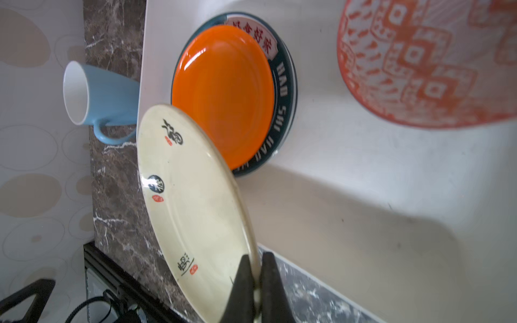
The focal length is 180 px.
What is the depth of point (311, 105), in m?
0.21
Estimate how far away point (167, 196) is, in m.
0.17
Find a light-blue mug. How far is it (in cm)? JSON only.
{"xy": [99, 93], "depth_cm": 25.5}
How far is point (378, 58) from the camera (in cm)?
14.3
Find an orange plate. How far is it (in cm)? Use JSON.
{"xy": [223, 91], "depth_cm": 22.0}
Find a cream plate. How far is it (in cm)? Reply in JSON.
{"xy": [196, 207], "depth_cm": 14.5}
